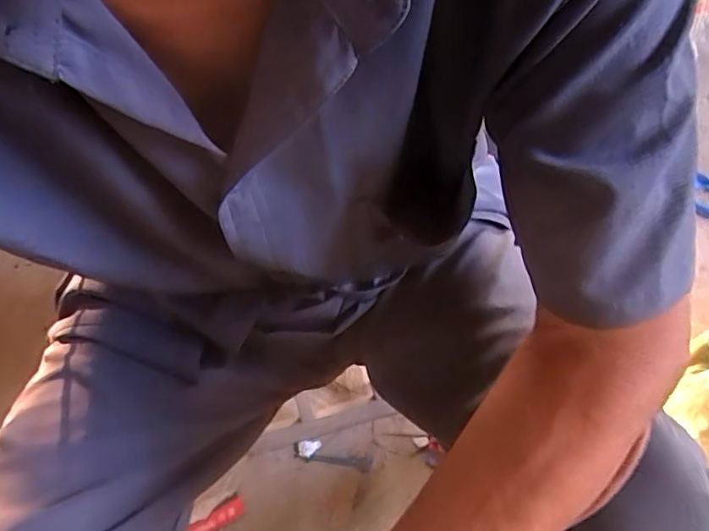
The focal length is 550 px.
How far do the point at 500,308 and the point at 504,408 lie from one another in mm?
123

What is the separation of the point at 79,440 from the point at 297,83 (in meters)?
0.292

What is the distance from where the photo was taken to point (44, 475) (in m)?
0.346

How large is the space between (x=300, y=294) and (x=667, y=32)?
309 millimetres

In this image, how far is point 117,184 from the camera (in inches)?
10.21

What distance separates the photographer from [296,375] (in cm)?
51.9

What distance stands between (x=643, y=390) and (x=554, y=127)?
12.9 cm

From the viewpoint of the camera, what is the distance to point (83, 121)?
22.7 cm

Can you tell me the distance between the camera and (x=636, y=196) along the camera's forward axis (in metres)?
0.229

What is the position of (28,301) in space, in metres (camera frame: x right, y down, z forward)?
(-0.550, 0.061, 0.933)

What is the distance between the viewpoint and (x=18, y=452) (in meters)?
0.352

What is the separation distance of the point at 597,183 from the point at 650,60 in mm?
50

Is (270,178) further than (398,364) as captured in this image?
No

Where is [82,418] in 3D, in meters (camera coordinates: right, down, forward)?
(-0.187, 0.105, 0.379)

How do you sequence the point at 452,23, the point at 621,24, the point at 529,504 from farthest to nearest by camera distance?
the point at 529,504, the point at 452,23, the point at 621,24

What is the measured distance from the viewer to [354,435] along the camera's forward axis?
2.552 ft

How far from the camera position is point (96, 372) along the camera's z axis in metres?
0.406

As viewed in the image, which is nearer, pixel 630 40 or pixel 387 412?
pixel 630 40

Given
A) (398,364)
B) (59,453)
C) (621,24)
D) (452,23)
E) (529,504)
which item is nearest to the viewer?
(621,24)

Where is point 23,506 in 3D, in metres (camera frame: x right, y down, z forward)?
(-0.197, 0.143, 0.329)

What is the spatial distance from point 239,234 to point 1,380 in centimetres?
76.6

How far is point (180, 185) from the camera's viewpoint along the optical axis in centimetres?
26.1

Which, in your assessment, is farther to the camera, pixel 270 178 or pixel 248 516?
pixel 248 516
